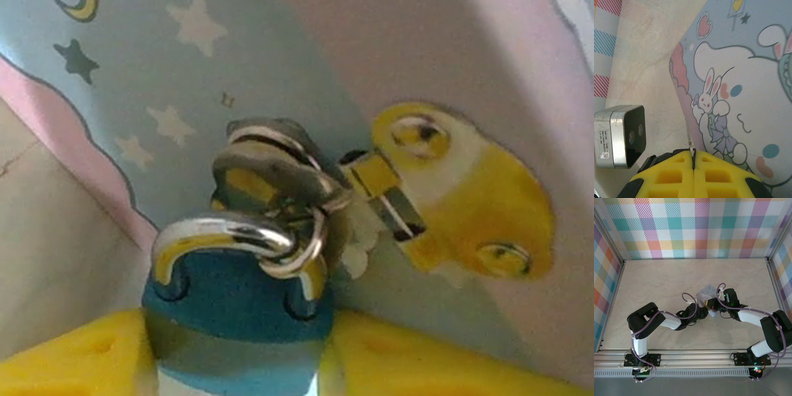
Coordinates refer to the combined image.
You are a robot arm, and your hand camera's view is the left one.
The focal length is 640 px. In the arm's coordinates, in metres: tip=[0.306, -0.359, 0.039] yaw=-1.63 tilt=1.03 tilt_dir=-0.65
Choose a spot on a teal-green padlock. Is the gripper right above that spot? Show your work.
Teal-green padlock: pixel (239, 328)
Going straight down, the gripper lands at: (238, 346)
Error right in the image ≈ -0.012 m
Error up in the image ≈ 0.002 m
Image right, in the arm's axes = (cos(yaw), sin(yaw)) = (cos(-1.63), sin(-1.63)) = (-0.059, -0.998)
Image up, in the arm's axes = (-sin(yaw), cos(yaw)) = (0.998, -0.059)
Move = error right · image right + error up · image up = -0.012 · (-0.059, -0.998) + 0.002 · (0.998, -0.059) = (0.003, 0.012) m
Target = tip + move = (0.306, -0.359) + (0.003, 0.012) = (0.309, -0.347) m
Distance to move = √(0.003² + 0.012²) = 0.012 m
Lined up (within 0.02 m)? 0.012 < 0.02, so yes
